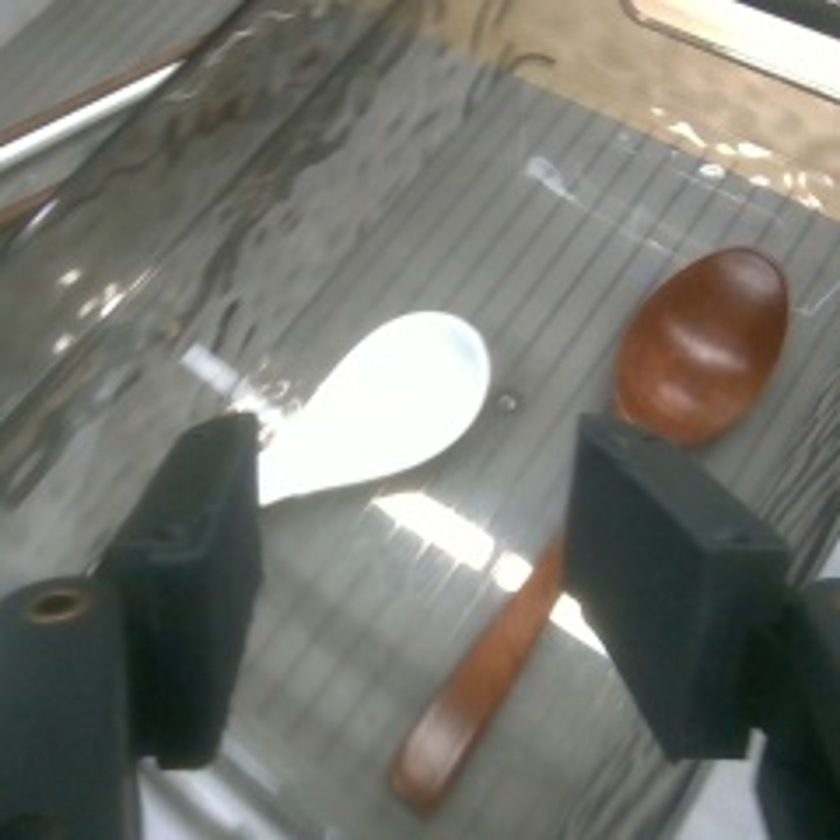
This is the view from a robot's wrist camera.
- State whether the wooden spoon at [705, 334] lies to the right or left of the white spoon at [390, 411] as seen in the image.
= right
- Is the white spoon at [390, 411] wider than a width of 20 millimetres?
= Yes.
